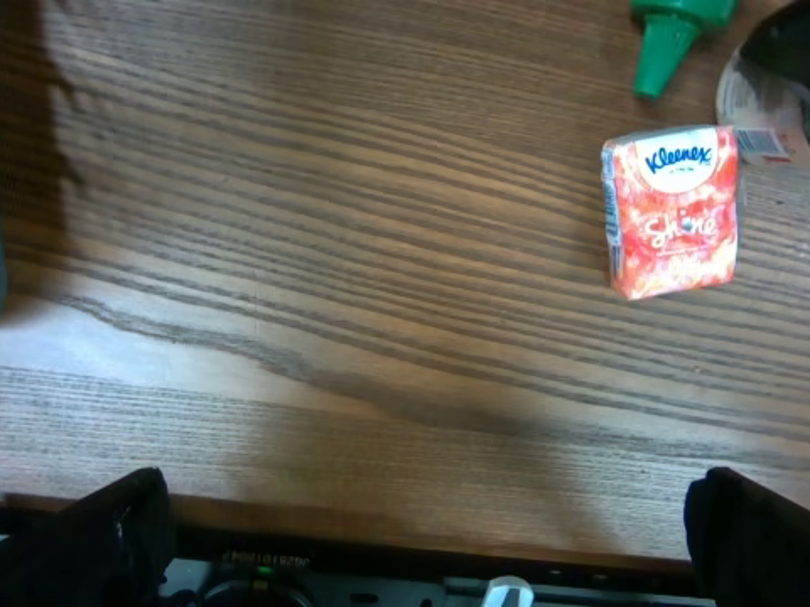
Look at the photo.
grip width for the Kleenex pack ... 6 centimetres
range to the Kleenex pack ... 24 centimetres
